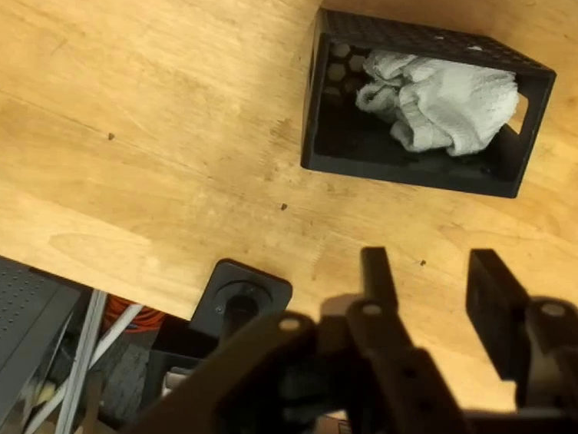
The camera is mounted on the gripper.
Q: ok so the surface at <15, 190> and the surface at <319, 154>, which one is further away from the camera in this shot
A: the surface at <15, 190>
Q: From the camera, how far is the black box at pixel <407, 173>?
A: 35.0 cm
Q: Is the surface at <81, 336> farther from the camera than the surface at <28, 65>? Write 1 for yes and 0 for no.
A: 1
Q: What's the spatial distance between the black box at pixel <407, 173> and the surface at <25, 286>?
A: 116.0 cm
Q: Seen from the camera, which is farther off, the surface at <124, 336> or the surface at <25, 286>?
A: the surface at <124, 336>
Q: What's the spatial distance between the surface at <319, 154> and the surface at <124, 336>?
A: 144.9 cm
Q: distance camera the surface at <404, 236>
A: 50.2 cm
